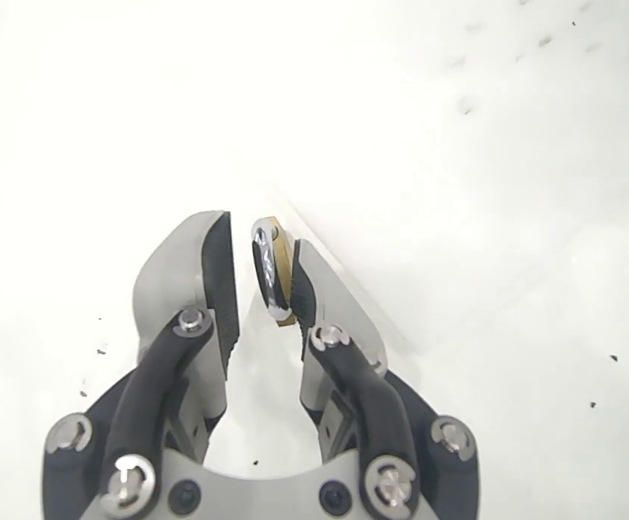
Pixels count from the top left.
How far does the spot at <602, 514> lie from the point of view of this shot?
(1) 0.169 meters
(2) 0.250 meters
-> (1)
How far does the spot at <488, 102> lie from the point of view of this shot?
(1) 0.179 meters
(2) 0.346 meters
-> (1)
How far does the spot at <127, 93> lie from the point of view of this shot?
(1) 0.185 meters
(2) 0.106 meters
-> (1)
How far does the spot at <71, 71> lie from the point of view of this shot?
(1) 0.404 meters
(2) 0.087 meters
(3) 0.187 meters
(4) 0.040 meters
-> (3)
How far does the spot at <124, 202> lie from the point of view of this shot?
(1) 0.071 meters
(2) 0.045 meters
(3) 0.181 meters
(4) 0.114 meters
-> (3)
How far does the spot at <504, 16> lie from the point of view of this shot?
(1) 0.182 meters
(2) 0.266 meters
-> (1)
